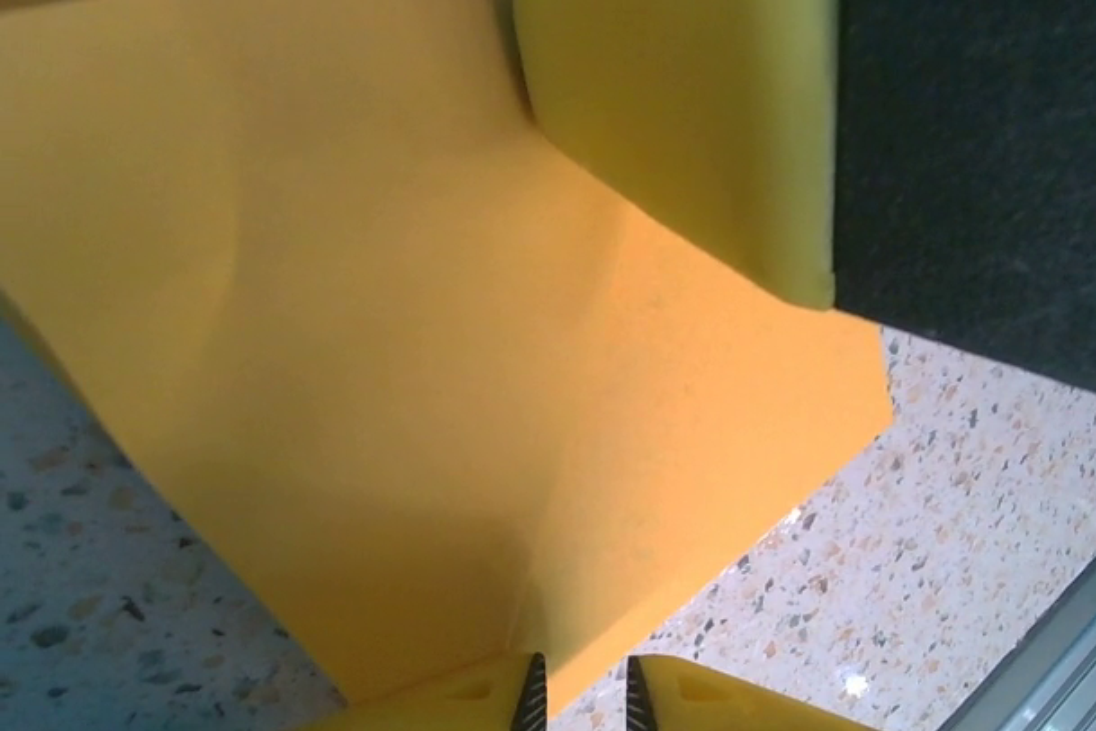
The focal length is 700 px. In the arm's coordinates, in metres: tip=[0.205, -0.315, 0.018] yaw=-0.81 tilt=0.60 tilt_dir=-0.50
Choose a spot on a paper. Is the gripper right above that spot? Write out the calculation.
Paper: at (414, 360)
Spot straight below the gripper: (556, 659)
Error right in the image ≈ -0.018 m
Error up in the image ≈ 0.045 m
Image right, in the arm's axes = (cos(yaw), sin(yaw)) = (cos(-0.81), sin(-0.81)) = (0.689, -0.724)
Image up, in the arm's axes = (-sin(yaw), cos(yaw)) = (0.724, 0.689)
Move = error right × image right + error up × image up = -0.018 × (0.689, -0.724) + 0.045 × (0.724, 0.689) = (0.020, 0.044) m
New position = tip + move = (0.205, -0.315) + (0.020, 0.044) = (0.225, -0.271) m
Distance to move = √(0.020² + 0.044²) = 0.048 m
Lined up (within 0.02 m)? 0.048 ≥ 0.02, so no
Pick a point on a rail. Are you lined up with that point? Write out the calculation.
Rail: at (1080, 667)
Spot straight below the gripper: (556, 659)
Error right in the image ≈ 0.187 m
Error up in the image ≈ -0.073 m
Image right, in the arm's axes = (cos(yaw), sin(yaw)) = (cos(-0.81), sin(-0.81)) = (0.689, -0.724)
Image up, in the arm's axes = (-sin(yaw), cos(yaw)) = (0.724, 0.689)
Move = error right × image right + error up × image up = 0.187 × (0.689, -0.724) + (-0.073) × (0.724, 0.689) = (0.076, -0.186) m
New position = tip + move = (0.205, -0.315) + (0.076, -0.186) = (0.281, -0.501) m
Distance to move = √(0.076² + (-0.186)²) = 0.201 m
Lined up (within 0.02 m)? 0.201 ≥ 0.02, so no
